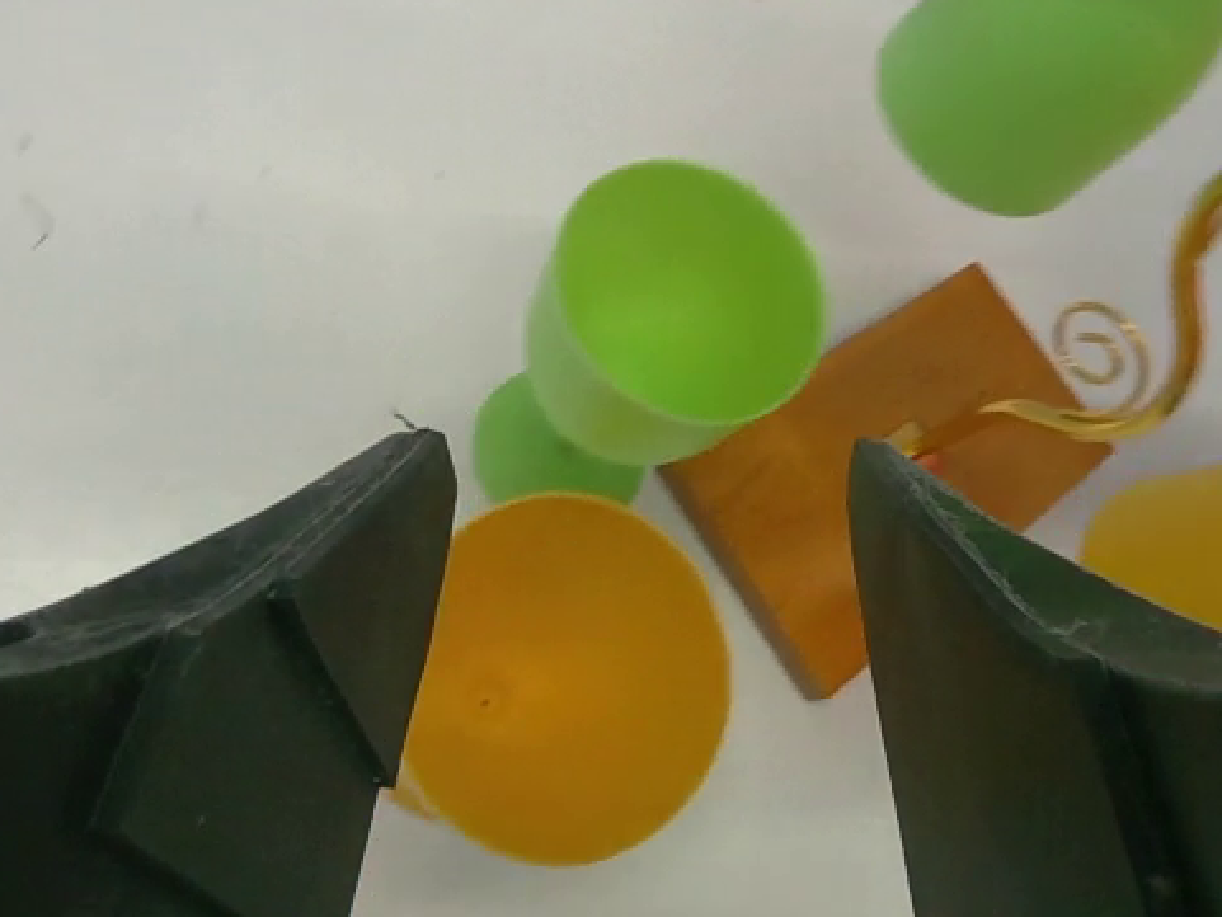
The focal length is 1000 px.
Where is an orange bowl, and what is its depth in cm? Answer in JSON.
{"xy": [575, 689], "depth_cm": 28.8}
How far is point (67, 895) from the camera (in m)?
0.064
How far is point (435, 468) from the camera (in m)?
0.144
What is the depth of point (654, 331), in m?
0.338
